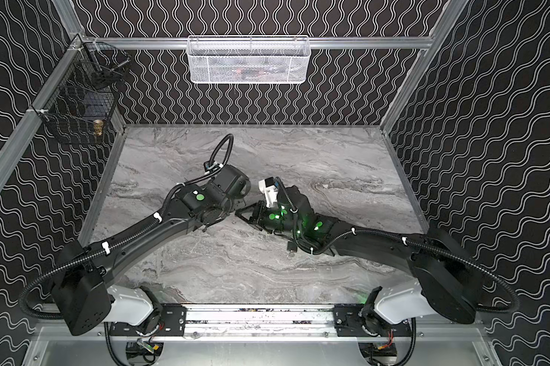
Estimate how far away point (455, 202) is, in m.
0.85
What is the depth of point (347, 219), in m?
0.96
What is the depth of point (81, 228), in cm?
97.5
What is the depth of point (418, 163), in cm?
103.4
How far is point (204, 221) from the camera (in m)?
0.55
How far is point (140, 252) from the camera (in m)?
0.47
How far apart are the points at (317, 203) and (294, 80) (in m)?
0.44
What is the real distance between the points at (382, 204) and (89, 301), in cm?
93.6
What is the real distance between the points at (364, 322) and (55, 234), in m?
0.91
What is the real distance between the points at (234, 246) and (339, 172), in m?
0.50
